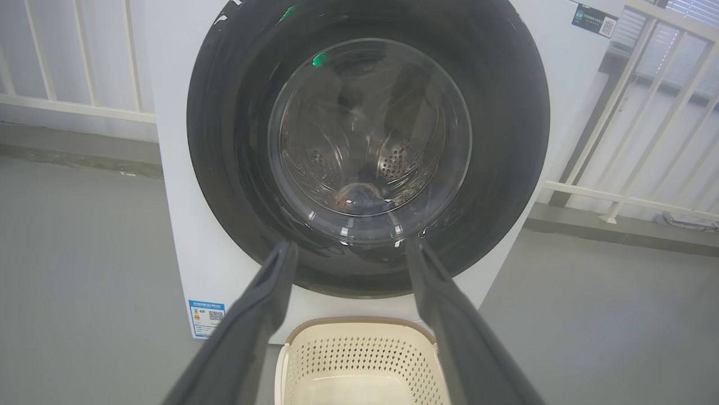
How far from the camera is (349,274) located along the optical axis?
435 millimetres

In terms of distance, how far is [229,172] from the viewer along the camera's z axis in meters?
0.363

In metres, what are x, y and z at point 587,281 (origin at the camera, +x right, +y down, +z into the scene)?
(0.835, 0.310, 0.979)

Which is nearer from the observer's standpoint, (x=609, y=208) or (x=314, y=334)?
(x=314, y=334)

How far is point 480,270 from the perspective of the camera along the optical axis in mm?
503

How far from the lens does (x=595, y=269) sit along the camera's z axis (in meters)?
1.056

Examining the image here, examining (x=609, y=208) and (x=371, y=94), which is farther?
(x=609, y=208)

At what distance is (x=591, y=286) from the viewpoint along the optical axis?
952 mm

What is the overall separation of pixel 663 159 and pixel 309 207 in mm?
1677

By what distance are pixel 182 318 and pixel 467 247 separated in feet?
2.004

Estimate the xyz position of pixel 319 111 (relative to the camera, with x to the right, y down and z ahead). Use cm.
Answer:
(-5.3, -11.8, 38.3)

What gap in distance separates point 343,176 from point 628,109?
54.83 inches

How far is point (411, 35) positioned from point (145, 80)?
1.009 m

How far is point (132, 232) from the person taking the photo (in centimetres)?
80.6

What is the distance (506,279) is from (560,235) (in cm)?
58.6

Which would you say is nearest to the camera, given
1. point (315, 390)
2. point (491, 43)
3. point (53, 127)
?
point (491, 43)

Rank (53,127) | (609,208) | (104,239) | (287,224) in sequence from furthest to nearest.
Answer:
(609,208) → (53,127) → (104,239) → (287,224)

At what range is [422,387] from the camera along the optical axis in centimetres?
51.5

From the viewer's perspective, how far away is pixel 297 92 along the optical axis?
1.177ft

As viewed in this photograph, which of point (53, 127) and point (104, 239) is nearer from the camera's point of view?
point (104, 239)

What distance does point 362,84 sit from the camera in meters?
0.364

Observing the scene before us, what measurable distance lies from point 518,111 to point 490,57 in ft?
0.248

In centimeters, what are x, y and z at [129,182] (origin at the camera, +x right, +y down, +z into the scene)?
(-86.6, -5.2, 102.2)
